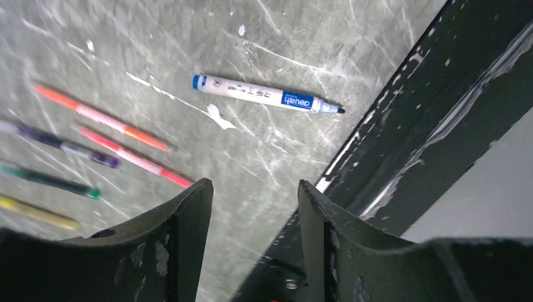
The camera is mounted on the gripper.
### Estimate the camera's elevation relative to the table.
24.9 centimeters

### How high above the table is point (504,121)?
0.0 centimeters

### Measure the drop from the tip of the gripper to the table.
12.4 centimeters

